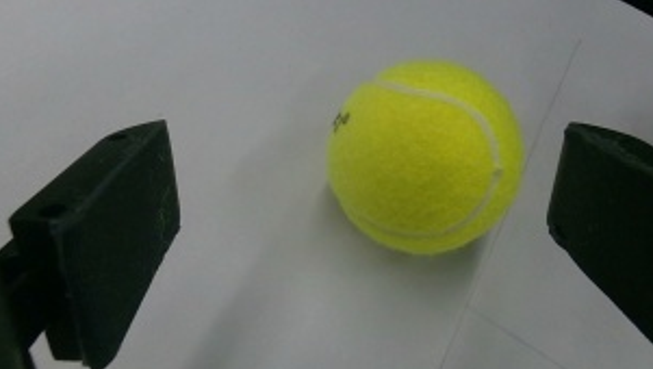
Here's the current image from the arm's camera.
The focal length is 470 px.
Operator: For the ball located at (426, 155) and the spot at pixel (7, 172), whose distance to the camera is larger?
Robot: The spot at pixel (7, 172)
Operator: For the spot at pixel (382, 211) and the spot at pixel (575, 302), whose distance to the camera is larger?
Robot: The spot at pixel (575, 302)
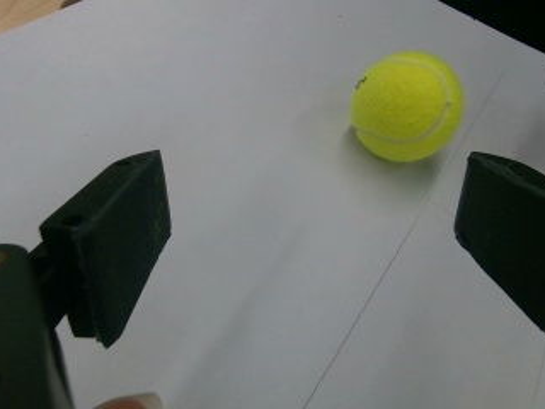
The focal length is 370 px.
Operator: For the spot at pixel (133, 51) and the ball located at (407, 106), whose distance to the camera is larger?
Robot: The spot at pixel (133, 51)
Operator: For the spot at pixel (491, 222) and the spot at pixel (28, 120), whose distance to the camera is larger?
Robot: The spot at pixel (28, 120)
